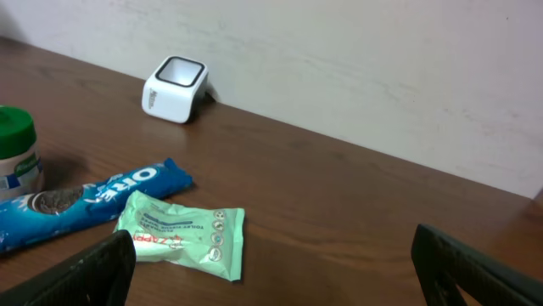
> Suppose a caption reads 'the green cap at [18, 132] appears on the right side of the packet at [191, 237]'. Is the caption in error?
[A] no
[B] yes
B
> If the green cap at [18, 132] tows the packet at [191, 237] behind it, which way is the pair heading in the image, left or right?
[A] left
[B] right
A
